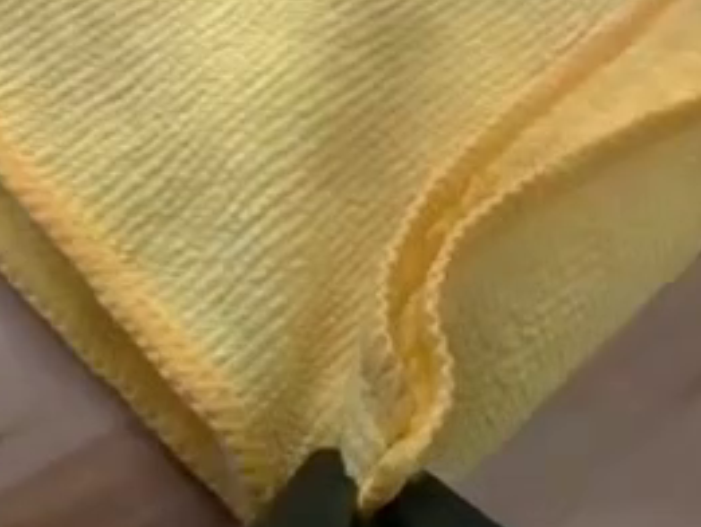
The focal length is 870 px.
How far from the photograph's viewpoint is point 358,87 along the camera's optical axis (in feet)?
0.416

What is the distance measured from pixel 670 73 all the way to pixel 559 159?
0.096 feet

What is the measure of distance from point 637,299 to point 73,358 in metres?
0.082

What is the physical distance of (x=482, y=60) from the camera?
0.451 feet

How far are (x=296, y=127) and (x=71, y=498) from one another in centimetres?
5.7

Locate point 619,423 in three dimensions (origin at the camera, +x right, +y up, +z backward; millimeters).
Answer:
(40, -24, -130)

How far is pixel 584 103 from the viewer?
13.9 cm

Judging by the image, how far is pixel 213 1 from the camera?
126 millimetres

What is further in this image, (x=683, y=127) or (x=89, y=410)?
(x=683, y=127)

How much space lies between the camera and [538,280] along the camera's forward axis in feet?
0.411

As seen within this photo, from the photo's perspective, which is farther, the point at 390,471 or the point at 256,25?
the point at 256,25

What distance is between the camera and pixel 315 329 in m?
0.112

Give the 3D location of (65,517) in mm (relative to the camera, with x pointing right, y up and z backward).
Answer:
(-34, -30, -99)

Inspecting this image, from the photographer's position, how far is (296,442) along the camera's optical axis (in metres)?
0.107

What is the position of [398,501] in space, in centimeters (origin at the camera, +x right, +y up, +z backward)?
(0.5, -2.4, -8.7)

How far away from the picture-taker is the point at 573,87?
5.47 inches

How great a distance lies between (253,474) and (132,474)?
15 millimetres

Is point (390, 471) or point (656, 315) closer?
point (390, 471)

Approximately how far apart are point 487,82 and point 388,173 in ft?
0.081

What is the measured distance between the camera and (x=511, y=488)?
12.0 cm

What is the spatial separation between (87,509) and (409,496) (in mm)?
40
